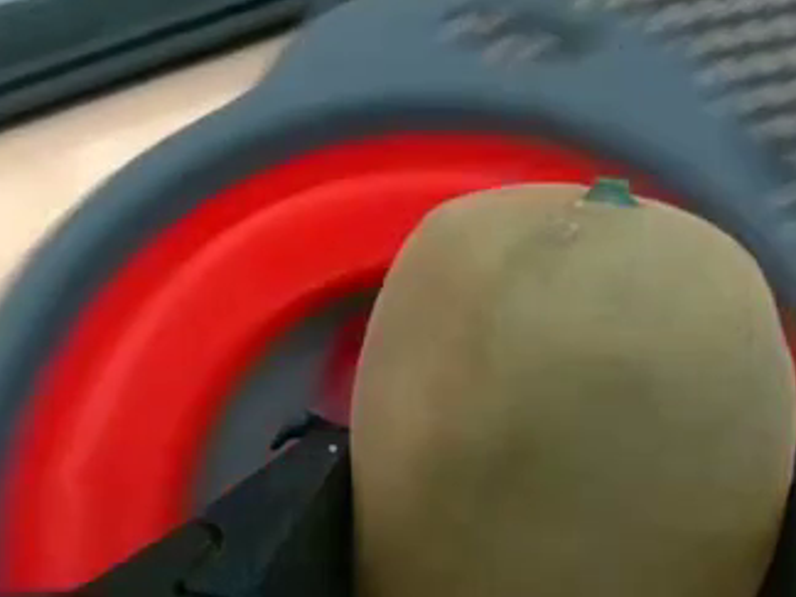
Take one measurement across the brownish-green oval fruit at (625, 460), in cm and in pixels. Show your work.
Physical size ≈ 4.6 cm
Endpoints: (355, 460), (792, 460)
Size in the image = 792 - 355 = 437 px
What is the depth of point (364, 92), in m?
0.167
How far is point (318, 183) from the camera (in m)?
0.188
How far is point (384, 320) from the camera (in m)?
0.087
